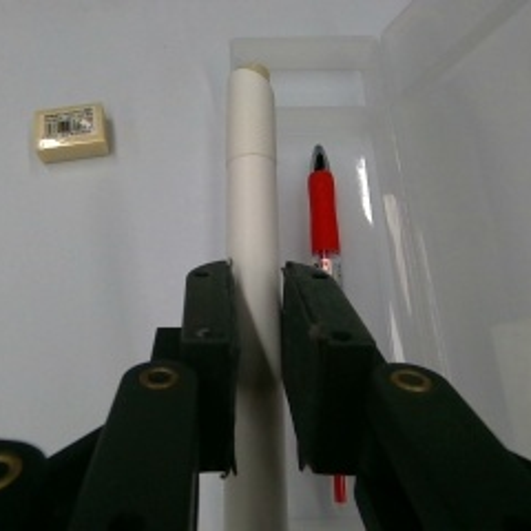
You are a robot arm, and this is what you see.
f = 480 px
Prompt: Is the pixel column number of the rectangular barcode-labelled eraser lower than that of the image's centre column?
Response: yes

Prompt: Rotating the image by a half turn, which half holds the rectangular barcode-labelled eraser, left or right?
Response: right

